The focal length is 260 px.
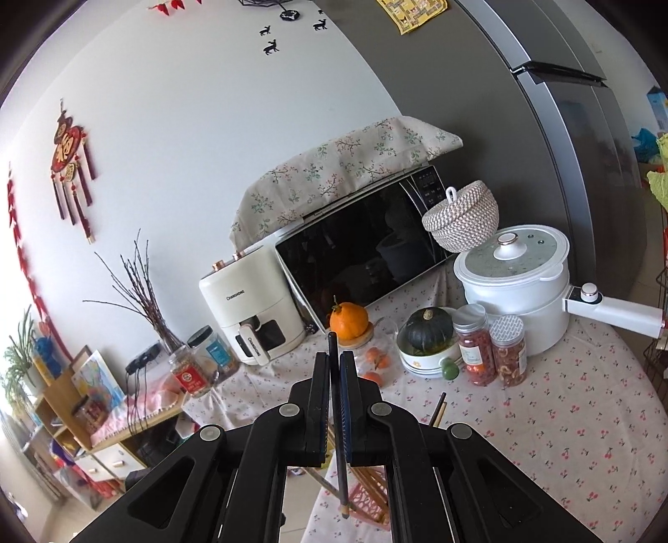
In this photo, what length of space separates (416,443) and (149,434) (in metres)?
1.151

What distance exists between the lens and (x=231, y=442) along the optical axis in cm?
6.7

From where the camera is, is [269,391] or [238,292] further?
[269,391]

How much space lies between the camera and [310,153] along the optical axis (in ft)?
1.657

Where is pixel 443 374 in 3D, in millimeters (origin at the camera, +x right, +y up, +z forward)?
(186, -141, 406)

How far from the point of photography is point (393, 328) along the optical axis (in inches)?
23.25

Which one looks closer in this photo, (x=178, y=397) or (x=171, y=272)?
(x=178, y=397)

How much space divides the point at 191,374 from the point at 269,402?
25.4 cm

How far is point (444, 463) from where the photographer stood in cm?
6.2

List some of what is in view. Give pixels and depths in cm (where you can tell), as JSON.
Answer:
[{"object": "white pot", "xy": [517, 284], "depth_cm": 31.0}, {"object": "pink holder", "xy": [367, 497], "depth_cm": 26.2}, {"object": "green squash", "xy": [430, 330], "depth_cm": 46.7}, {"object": "single black chopstick", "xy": [340, 468]}]

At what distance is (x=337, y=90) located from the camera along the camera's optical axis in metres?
0.739

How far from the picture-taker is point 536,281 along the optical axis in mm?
294

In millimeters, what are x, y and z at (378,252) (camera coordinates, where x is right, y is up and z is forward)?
(102, 100, 612)

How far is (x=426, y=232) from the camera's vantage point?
613 mm

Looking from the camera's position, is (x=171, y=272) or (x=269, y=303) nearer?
(x=269, y=303)

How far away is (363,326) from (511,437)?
34.8 cm

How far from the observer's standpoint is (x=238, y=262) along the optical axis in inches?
24.42

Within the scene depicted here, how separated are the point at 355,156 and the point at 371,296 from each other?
33.8 cm
